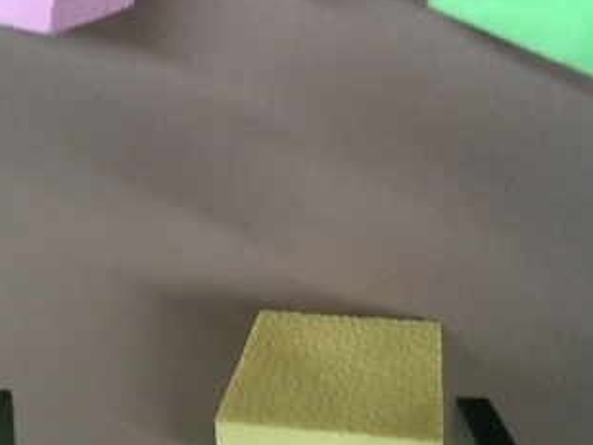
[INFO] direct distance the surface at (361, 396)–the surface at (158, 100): 4.2 inches.
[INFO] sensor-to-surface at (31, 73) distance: 9.1 inches.
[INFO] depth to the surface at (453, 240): 9.2 inches.
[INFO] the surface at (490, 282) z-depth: 9.3 inches.
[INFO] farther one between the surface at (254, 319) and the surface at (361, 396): The surface at (254, 319).
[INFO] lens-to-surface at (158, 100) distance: 9.0 inches.
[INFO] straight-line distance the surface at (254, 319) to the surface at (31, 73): 4.3 inches.
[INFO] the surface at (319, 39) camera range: 8.5 inches.
